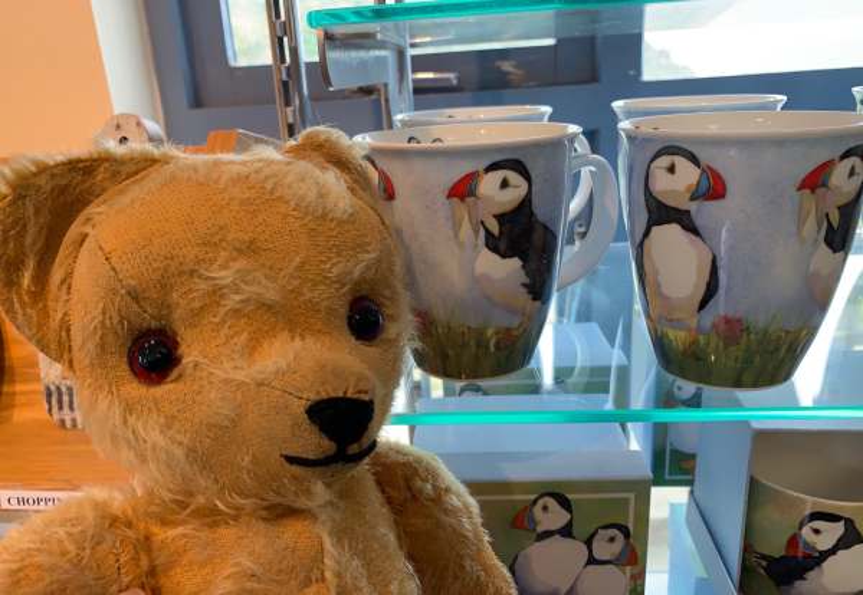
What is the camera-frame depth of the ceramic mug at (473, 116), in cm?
48.3
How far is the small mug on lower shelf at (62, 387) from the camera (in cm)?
47.9
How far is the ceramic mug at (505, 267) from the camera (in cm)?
35.7
